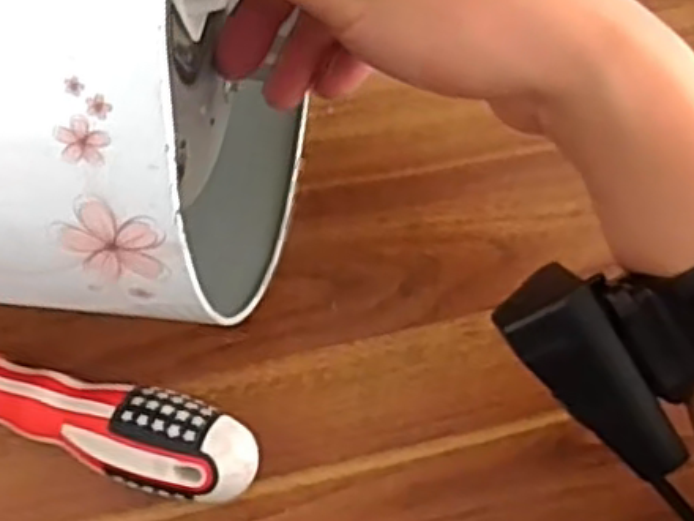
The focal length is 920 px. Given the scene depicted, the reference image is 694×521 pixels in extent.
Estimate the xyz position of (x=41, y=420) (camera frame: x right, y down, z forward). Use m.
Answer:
(-0.111, 0.058, 0.341)

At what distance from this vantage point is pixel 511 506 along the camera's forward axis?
346 millimetres

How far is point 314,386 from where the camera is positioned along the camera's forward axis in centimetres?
36.7

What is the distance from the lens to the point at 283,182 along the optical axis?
39.2 cm

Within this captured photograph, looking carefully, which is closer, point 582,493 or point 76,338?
point 582,493

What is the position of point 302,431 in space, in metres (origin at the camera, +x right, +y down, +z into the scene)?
(-0.017, 0.067, 0.360)

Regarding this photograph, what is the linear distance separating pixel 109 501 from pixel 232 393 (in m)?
0.061

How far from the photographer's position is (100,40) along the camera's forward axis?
0.675 feet

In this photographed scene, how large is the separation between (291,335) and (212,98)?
0.327ft

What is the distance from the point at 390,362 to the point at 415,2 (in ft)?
0.528

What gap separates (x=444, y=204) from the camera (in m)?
0.386

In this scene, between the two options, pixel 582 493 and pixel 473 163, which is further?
pixel 473 163

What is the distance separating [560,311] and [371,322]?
11.5cm

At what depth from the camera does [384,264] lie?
1.243ft

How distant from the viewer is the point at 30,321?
386 mm

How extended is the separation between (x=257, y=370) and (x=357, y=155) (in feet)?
0.334

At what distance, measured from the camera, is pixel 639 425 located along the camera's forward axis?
0.280 metres

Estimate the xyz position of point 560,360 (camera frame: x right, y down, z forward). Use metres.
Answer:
(0.065, 0.030, 0.276)

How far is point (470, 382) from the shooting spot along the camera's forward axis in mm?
363
